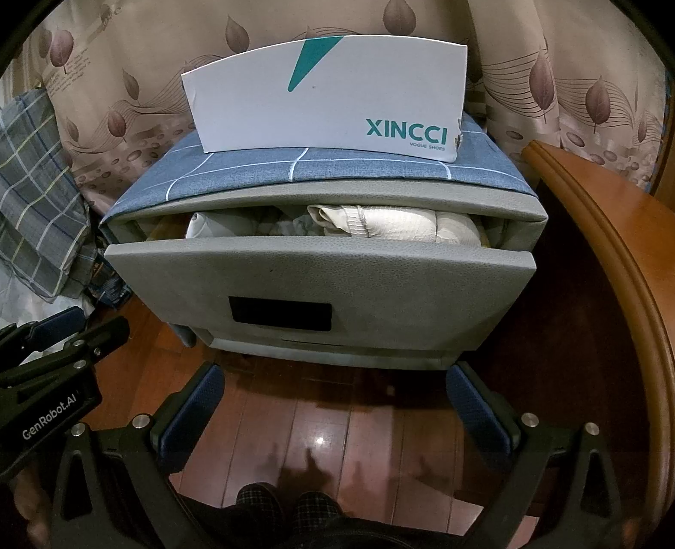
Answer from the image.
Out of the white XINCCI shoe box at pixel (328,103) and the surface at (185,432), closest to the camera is the surface at (185,432).
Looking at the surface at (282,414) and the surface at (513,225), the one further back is the surface at (282,414).
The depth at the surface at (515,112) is 267 mm.
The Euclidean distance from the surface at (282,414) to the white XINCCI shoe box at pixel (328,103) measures 535 mm.
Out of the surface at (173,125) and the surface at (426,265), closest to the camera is the surface at (426,265).
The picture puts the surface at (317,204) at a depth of 205 mm.
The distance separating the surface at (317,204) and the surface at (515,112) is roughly 339 mm.
